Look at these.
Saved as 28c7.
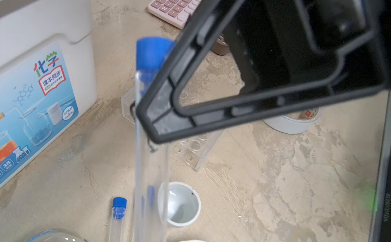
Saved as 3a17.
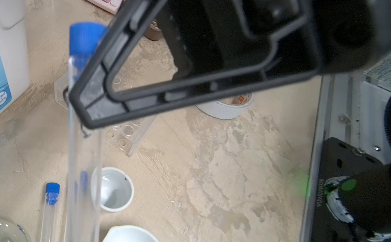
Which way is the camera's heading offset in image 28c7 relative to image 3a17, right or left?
left

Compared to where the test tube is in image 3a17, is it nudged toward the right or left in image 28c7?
right

